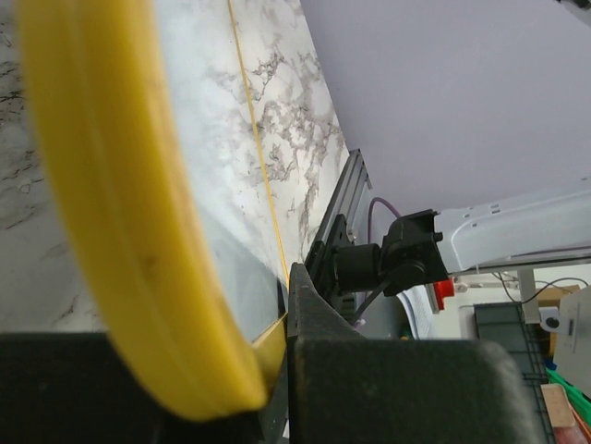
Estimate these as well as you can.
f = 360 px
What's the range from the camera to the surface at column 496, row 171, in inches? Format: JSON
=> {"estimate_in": 26.7}
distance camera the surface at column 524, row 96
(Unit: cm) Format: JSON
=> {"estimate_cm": 59.0}
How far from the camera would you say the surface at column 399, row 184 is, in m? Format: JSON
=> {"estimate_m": 0.744}
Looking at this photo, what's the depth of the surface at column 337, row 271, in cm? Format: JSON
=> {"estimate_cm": 47.0}
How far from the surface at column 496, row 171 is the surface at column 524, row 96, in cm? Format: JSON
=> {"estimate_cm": 14.1}
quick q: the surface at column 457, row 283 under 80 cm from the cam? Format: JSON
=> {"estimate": false}
